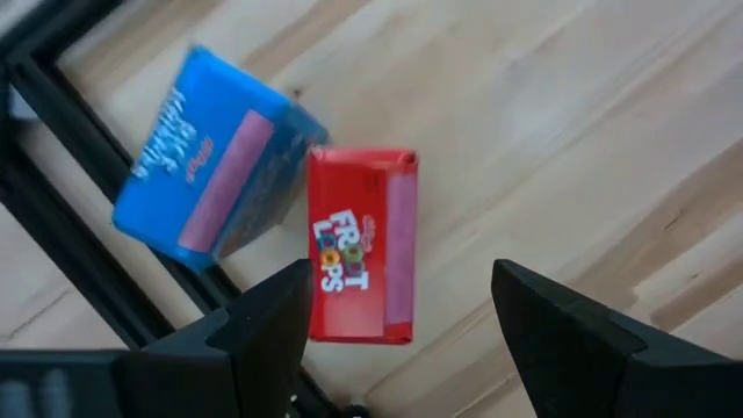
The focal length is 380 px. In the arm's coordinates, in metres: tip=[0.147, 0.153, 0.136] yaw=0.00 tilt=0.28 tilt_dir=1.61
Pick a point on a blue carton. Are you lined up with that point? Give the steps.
Blue carton: pixel (204, 174)
Going straight down, the gripper lands at: (403, 259)
Gap right in the image ≈ -0.070 m
Gap up in the image ≈ 0.031 m
Image right, in the arm's axes = (cos(yaw), sin(yaw)) = (cos(0.00), sin(0.00)) = (1.000, 0.000)
Image up, in the arm's axes = (-sin(yaw), cos(yaw)) = (0.000, 1.000)
Move = gap right × image right + gap up × image up = -0.070 × (1.000, 0.000) + 0.031 × (0.000, 1.000) = (-0.070, 0.031) m
Target = tip + move = (0.147, 0.153) + (-0.070, 0.031) = (0.077, 0.184) m
Length of the move = √((-0.070)² + 0.031²) = 0.077 m
Lined up (within 0.02 m)? 0.077 ≥ 0.02, so no
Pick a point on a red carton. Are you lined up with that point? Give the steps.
Red carton: pixel (361, 243)
Going straight down, the gripper lands at: (403, 259)
Gap right in the image ≈ -0.015 m
Gap up in the image ≈ 0.006 m
Image right, in the arm's axes = (cos(yaw), sin(yaw)) = (cos(0.00), sin(0.00)) = (1.000, 0.000)
Image up, in the arm's axes = (-sin(yaw), cos(yaw)) = (0.000, 1.000)
Move = gap right × image right + gap up × image up = -0.015 × (1.000, 0.000) + 0.006 × (0.000, 1.000) = (-0.015, 0.006) m
Target = tip + move = (0.147, 0.153) + (-0.015, 0.006) = (0.132, 0.159) m
Length of the move = √((-0.015)² + 0.006²) = 0.016 m
Lined up (within 0.02 m)? 0.016 < 0.02, so yes
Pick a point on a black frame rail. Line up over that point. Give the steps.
Black frame rail: pixel (85, 142)
Going straight down, the gripper lands at: (403, 259)
Gap right in the image ≈ -0.198 m
Gap up in the image ≈ 0.056 m
Image right, in the arm's axes = (cos(yaw), sin(yaw)) = (cos(0.00), sin(0.00)) = (1.000, 0.000)
Image up, in the arm's axes = (-sin(yaw), cos(yaw)) = (0.000, 1.000)
Move = gap right × image right + gap up × image up = -0.198 × (1.000, 0.000) + 0.056 × (0.000, 1.000) = (-0.198, 0.056) m
Target = tip + move = (0.147, 0.153) + (-0.198, 0.056) = (-0.051, 0.209) m
Length of the move = √((-0.198)² + 0.056²) = 0.206 m
Lined up before moving (within 0.02 m)? 0.206 ≥ 0.02, so no
